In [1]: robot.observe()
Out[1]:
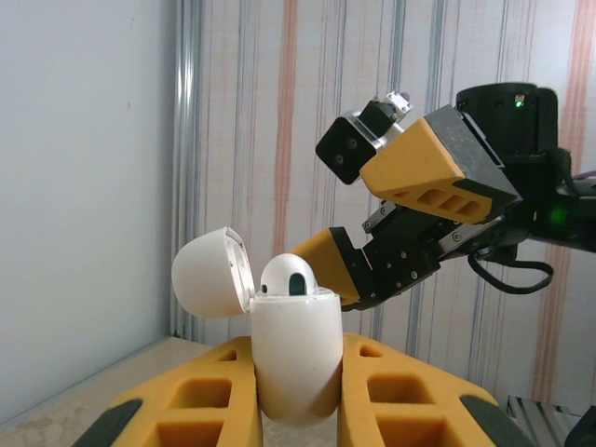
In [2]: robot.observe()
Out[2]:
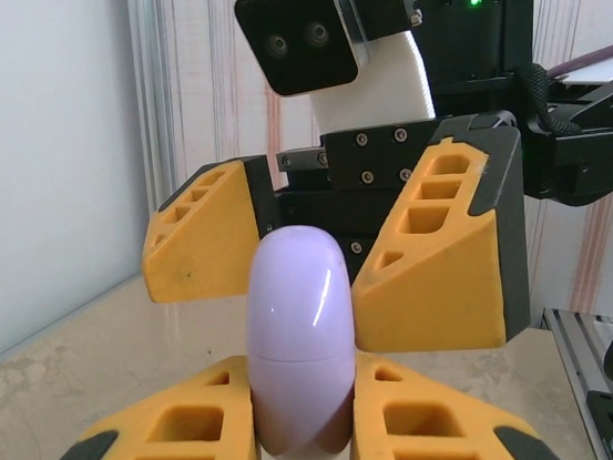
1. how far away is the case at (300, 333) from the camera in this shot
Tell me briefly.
About 0.072 m from the camera.
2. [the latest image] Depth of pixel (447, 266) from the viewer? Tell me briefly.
Estimated at 0.094 m.
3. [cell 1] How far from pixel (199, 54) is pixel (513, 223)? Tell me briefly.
Just about 0.810 m.
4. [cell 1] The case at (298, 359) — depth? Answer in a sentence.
The case at (298, 359) sits about 0.070 m away.
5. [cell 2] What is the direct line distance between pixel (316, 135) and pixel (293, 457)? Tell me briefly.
Approximately 0.710 m.
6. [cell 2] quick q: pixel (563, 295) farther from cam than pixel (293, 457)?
Yep.
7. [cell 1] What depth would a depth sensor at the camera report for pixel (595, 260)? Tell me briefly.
Estimated at 0.607 m.
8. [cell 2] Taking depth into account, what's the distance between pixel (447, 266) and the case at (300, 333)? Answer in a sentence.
They're about 0.040 m apart.
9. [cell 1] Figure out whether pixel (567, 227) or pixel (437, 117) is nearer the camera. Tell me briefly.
Should be pixel (437, 117).
